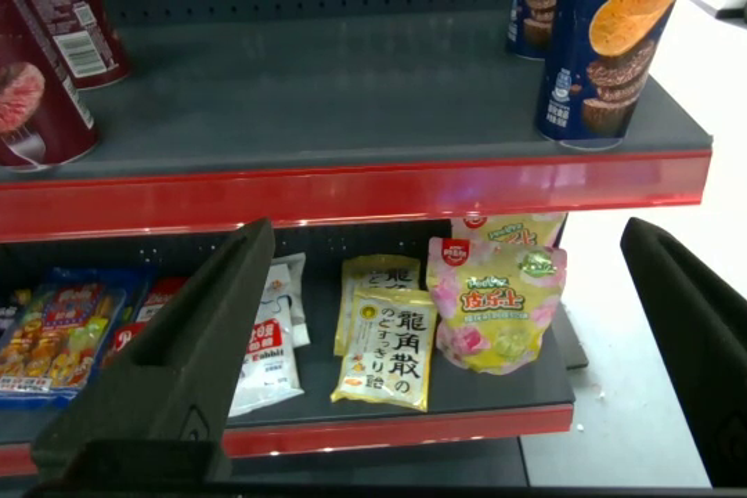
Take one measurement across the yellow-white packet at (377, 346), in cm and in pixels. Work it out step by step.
Actual size ≈ 12.4 cm
Endpoints: (349, 343), (430, 352)
Apparent size = √((430 - 349)² + (352 - 343)²) = 81 px
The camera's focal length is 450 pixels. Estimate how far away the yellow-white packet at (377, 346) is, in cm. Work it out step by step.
Distance from the camera = focal length · actual size / apparent size = 450 · 12.4 / 81 = 68.9 cm
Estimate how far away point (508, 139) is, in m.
0.327
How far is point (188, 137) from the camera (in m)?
0.338
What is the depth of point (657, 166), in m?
0.338
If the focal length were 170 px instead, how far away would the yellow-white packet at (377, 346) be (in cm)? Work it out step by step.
Distance from the camera = focal length · actual size / apparent size = 170 · 12.4 / 81 = 26.0 cm
